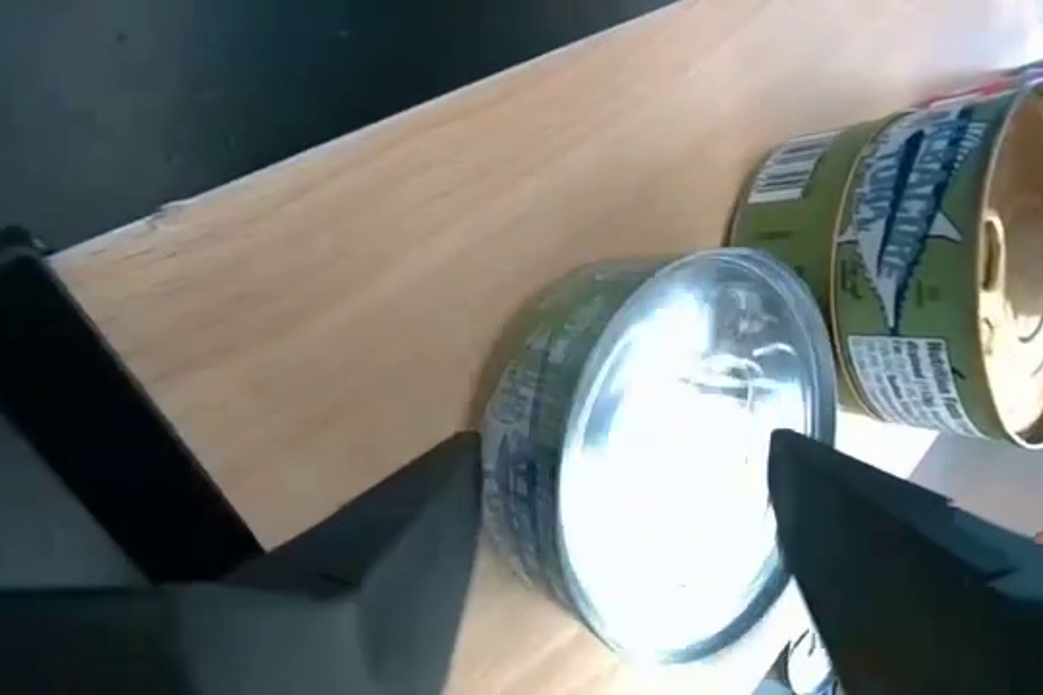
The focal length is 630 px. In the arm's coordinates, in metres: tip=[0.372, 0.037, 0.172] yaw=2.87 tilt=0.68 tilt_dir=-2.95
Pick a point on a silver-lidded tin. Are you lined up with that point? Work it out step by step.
Silver-lidded tin: at (669, 454)
Where the gripper would land, going straight down: (619, 453)
Gap right in the image ≈ 0.013 m
Gap up in the image ≈ -0.002 m
Image right, in the arm's axes = (cos(yaw), sin(yaw)) = (cos(2.87), sin(2.87)) = (-0.963, 0.268)
Image up, in the arm's axes = (-sin(yaw), cos(yaw)) = (-0.268, -0.963)
Move = gap right × image right + gap up × image up = 0.013 × (-0.963, 0.268) + (-0.002) × (-0.268, -0.963) = (-0.012, 0.005) m
Goal = tip + move = (0.372, 0.037) + (-0.012, 0.005) = (0.360, 0.042) m
Length of the move = √((-0.012)² + 0.005²) = 0.013 m
Lined up (within 0.02 m)? 0.013 < 0.02, so yes
